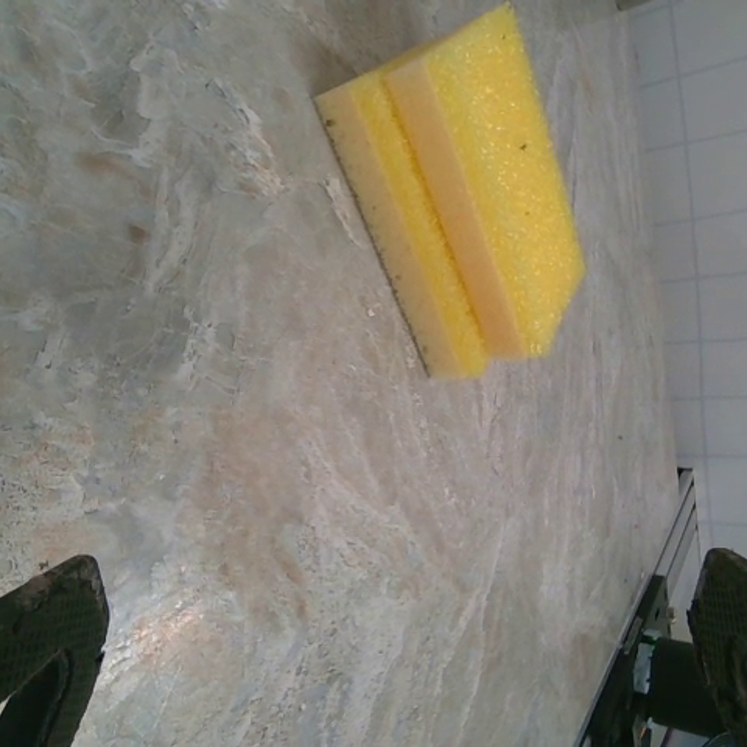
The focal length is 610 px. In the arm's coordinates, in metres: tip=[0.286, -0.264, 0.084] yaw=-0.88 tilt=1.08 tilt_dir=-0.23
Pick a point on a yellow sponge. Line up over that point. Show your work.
Yellow sponge: pixel (470, 109)
Where the gripper would land: (120, 540)
Error right in the picture ≈ 0.088 m
Error up in the picture ≈ 0.127 m
Picture right, in the arm's axes = (cos(yaw), sin(yaw)) = (cos(-0.88), sin(-0.88)) = (0.637, -0.771)
Picture up, in the arm's axes = (-sin(yaw), cos(yaw)) = (0.771, 0.637)
Move = error right × picture right + error up × picture up = 0.088 × (0.637, -0.771) + 0.127 × (0.771, 0.637) = (0.154, 0.013) m
Goal = tip + move = (0.286, -0.264) + (0.154, 0.013) = (0.440, -0.251) m
Length of the move = √(0.154² + 0.013²) = 0.155 m
Lined up already (within 0.02 m)? 0.155 ≥ 0.02, so no
